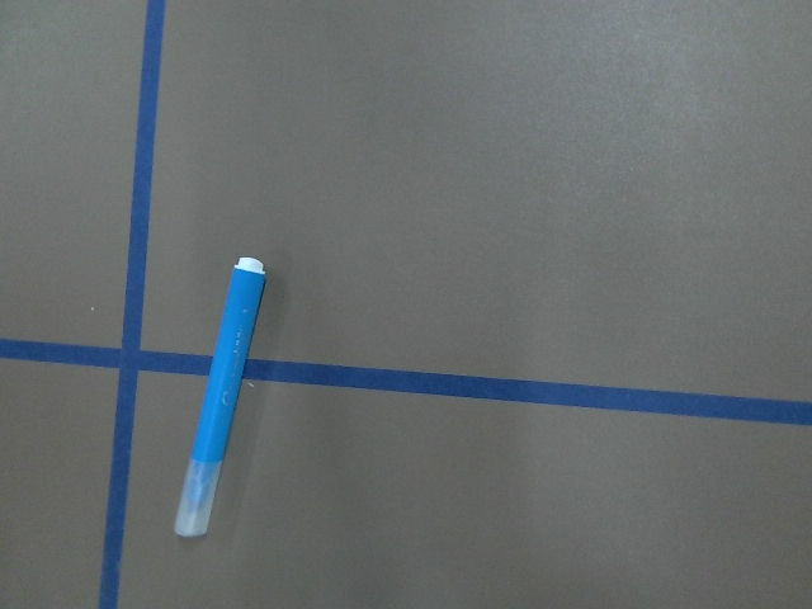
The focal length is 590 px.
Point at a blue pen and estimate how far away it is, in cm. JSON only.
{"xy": [246, 286], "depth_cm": 27.6}
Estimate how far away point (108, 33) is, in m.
0.306
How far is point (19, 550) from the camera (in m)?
0.297
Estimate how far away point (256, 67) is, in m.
0.294
